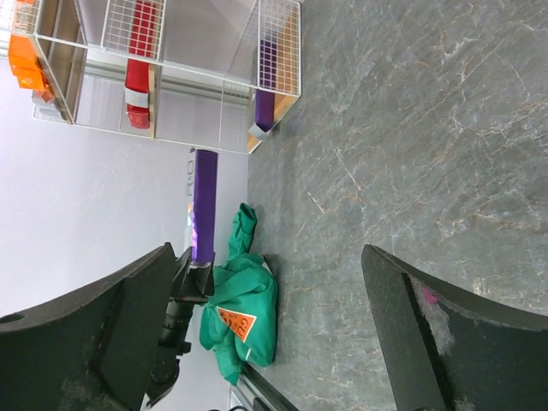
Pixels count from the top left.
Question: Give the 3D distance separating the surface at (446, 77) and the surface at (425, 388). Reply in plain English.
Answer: The distance separating the surface at (446, 77) and the surface at (425, 388) is roughly 28.8 centimeters.

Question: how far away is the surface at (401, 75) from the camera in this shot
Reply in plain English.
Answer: Along the camera's viewing axis, the surface at (401, 75) is 35.3 centimeters out.

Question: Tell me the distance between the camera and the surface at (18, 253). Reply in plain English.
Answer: The picture puts the surface at (18, 253) at a depth of 73.9 centimeters.

